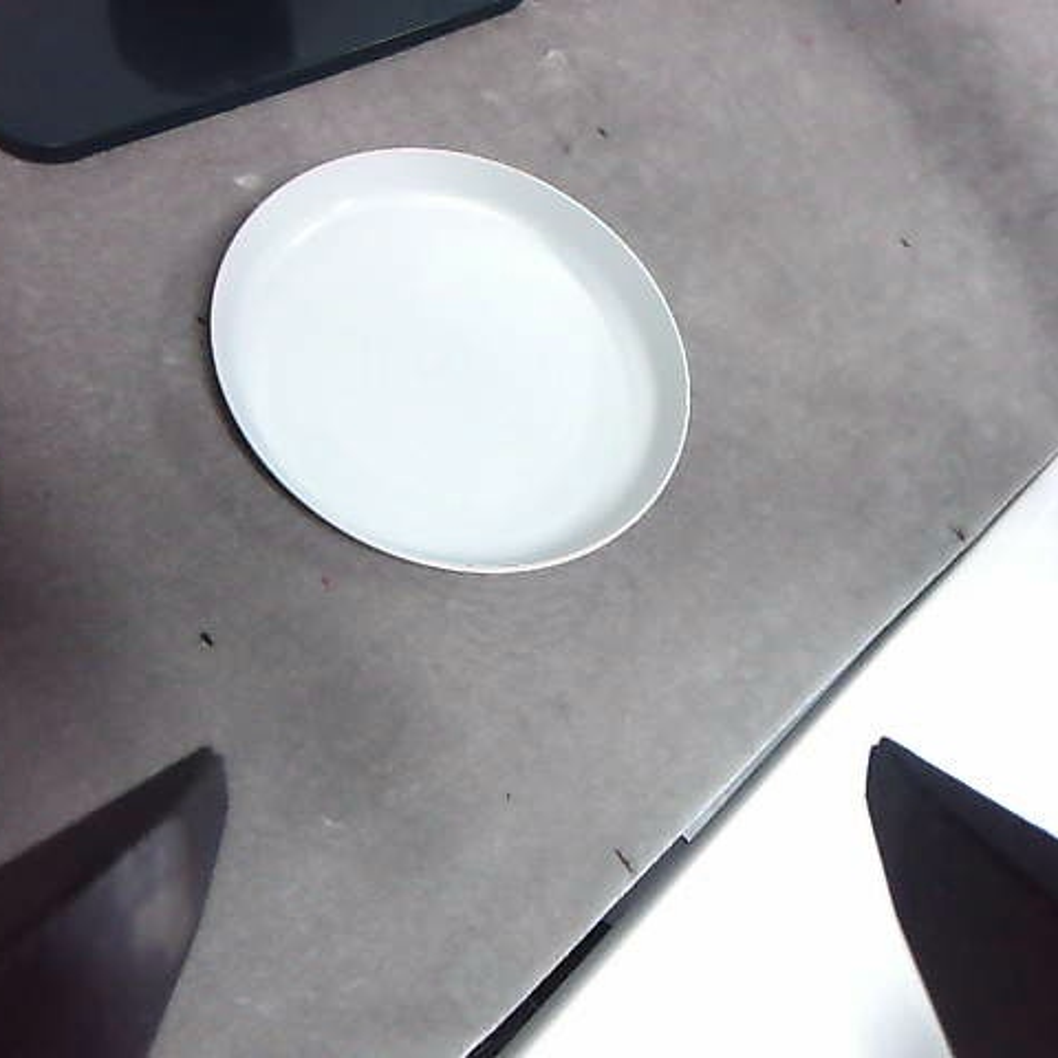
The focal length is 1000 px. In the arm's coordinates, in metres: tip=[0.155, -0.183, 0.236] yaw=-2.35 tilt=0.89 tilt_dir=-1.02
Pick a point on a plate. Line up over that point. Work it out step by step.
Plate: at (450, 355)
Where the gripper would land: (357, 956)
Offset right in the image ≈ 0.015 m
Offset up in the image ≈ 0.216 m
Image right, in the arm's axes = (cos(yaw), sin(yaw)) = (cos(-2.35), sin(-2.35)) = (-0.703, -0.711)
Image up, in the arm's axes = (-sin(yaw), cos(yaw)) = (0.711, -0.703)
Move = offset right · image right + offset up · image up = 0.015 · (-0.703, -0.711) + 0.216 · (0.711, -0.703) = (0.143, -0.163) m
Target = tip + move = (0.155, -0.183) + (0.143, -0.163) = (0.298, -0.346) m
Distance to move = √(0.143² + (-0.163)²) = 0.217 m
Already lined up (within 0.02 m)? 0.217 ≥ 0.02, so no
